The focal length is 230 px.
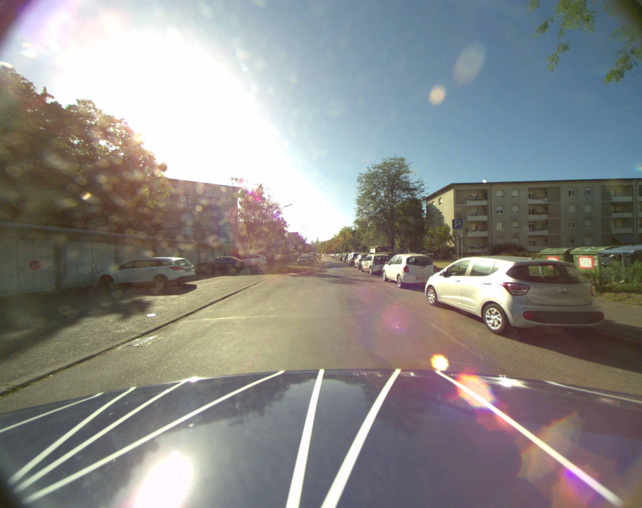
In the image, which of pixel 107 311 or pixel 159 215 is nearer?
pixel 107 311

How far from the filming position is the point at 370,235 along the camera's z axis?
146ft

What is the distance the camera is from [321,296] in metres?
8.91

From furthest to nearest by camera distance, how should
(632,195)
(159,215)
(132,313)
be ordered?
(632,195) → (159,215) → (132,313)

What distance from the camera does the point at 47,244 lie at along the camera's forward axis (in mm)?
9871

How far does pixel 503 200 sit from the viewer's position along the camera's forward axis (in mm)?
38973

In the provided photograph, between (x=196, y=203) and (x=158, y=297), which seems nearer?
(x=158, y=297)

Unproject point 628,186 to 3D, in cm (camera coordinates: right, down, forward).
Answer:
(5319, -1212, 3918)

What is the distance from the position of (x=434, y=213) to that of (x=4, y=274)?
52610mm

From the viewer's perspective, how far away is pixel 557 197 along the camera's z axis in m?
39.1

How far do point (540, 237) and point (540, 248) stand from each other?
8.70 feet

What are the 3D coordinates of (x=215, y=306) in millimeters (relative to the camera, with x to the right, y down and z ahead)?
(-3856, 1791, 8142)

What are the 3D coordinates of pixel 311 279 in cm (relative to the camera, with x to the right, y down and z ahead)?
(-71, 150, 1489)

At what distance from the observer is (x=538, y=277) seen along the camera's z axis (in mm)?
4071

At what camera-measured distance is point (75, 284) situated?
11.0 m

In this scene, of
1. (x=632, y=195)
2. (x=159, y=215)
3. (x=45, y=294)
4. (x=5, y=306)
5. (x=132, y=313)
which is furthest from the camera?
(x=632, y=195)

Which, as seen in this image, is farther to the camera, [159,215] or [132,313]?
[159,215]

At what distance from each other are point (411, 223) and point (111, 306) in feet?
129

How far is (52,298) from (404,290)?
47.3 ft

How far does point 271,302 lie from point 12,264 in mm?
10296

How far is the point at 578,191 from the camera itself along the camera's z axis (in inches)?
1528

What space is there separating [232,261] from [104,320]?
13383 mm

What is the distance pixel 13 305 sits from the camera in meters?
7.77
